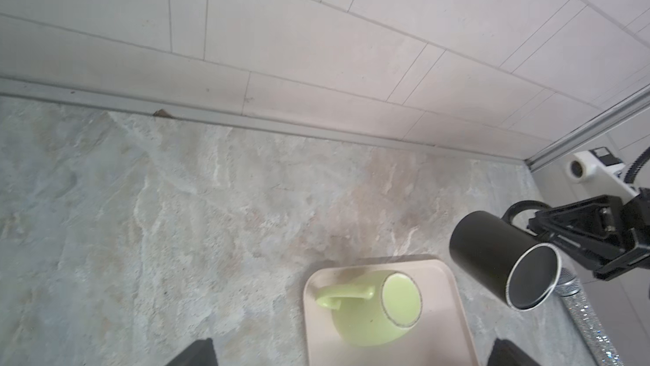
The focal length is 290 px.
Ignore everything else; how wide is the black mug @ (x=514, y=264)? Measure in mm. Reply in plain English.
Width-wise, the black mug @ (x=514, y=264) comes in at 74mm.
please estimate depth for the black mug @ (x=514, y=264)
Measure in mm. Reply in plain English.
The camera is separated from the black mug @ (x=514, y=264) by 315mm.
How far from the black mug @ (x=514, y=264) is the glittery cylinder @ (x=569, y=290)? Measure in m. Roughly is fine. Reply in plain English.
The distance from the glittery cylinder @ (x=569, y=290) to the black mug @ (x=514, y=264) is 0.40m.
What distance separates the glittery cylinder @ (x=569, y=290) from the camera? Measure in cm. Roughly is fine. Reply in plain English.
Seen from the camera, the glittery cylinder @ (x=569, y=290) lies at a depth of 59cm.
